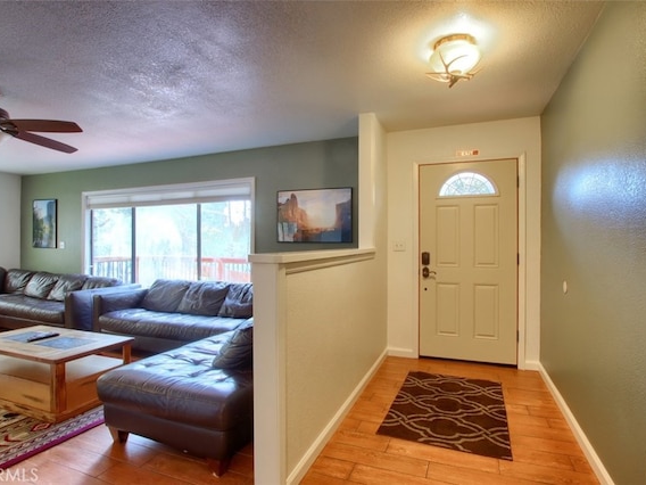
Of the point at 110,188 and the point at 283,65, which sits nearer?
the point at 283,65

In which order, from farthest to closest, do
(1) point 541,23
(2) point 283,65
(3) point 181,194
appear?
(3) point 181,194 → (2) point 283,65 → (1) point 541,23

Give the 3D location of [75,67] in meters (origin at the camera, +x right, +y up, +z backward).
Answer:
(-1.64, 1.16, -2.30)

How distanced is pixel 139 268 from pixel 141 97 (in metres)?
3.26

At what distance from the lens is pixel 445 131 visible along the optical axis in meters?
3.43

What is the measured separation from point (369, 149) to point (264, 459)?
2474mm

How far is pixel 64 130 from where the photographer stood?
2.58 m

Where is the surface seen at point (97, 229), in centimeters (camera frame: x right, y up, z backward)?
(-365, 21, -560)

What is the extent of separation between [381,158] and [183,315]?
2812mm

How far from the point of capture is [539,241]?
313 cm

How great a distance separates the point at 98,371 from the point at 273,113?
8.61ft

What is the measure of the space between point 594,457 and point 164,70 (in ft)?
11.4

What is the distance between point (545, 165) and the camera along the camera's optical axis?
2.94m

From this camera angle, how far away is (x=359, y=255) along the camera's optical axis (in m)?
2.66

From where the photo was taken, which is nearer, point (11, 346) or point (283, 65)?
point (283, 65)

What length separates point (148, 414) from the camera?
1.94m

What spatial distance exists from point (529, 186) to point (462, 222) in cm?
69

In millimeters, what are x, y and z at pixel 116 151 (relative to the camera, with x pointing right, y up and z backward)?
(-2668, 1175, -4465)

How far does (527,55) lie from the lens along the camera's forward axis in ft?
6.80

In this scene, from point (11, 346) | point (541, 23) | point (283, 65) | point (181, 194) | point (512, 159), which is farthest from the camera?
point (181, 194)

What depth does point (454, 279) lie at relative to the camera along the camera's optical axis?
11.3 ft

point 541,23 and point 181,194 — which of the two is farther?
point 181,194

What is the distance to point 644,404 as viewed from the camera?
1.30 metres
